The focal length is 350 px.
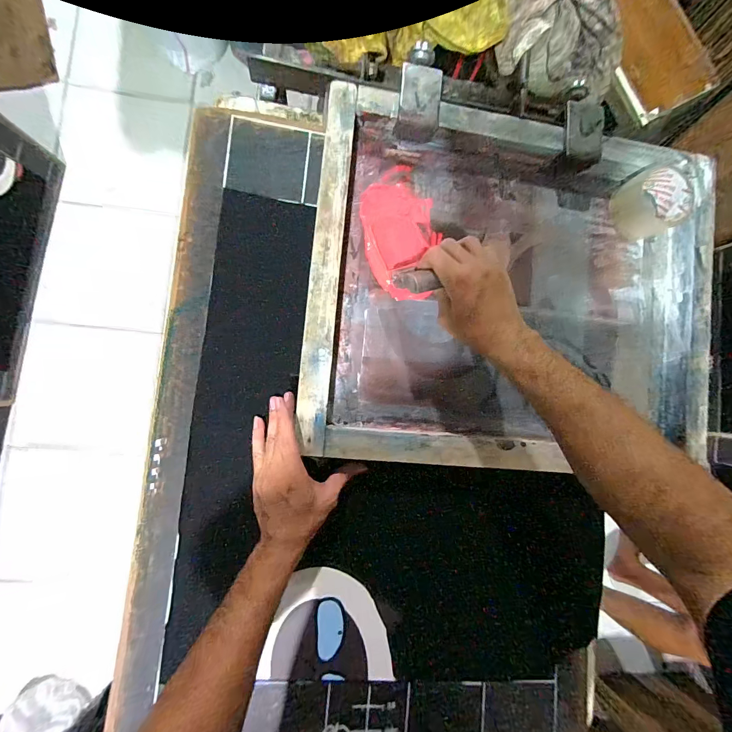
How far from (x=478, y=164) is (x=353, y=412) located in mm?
386

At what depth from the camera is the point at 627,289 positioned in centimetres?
52.0

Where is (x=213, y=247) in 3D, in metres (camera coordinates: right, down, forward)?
(-0.195, -0.151, 0.447)

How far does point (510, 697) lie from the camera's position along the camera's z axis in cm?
47.4

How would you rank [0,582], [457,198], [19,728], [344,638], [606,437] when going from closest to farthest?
[606,437] < [344,638] < [457,198] < [19,728] < [0,582]

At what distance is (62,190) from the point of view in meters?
1.141

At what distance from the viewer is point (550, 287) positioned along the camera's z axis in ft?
1.670

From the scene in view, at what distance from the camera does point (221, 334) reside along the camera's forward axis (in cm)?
44.6

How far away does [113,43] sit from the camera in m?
1.185

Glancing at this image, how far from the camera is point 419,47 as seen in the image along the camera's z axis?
459mm

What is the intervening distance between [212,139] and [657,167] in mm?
615

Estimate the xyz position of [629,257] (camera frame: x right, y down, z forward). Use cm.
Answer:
(39.5, -16.3, 52.6)

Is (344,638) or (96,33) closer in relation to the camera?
(344,638)

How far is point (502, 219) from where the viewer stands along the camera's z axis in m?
0.499

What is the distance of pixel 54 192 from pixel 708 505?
65.77 inches

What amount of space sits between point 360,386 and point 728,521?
1.142 feet

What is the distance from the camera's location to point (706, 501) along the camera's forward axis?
10.29 inches

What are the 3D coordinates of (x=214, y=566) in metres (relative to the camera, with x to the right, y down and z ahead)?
(-0.181, 0.240, 0.418)

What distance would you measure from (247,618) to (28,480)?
1356 millimetres

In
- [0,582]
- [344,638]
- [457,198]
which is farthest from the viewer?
[0,582]

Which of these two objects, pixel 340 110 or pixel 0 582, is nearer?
pixel 340 110

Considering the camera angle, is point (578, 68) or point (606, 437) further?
point (578, 68)

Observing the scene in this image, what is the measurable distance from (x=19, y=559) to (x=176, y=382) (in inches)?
52.92
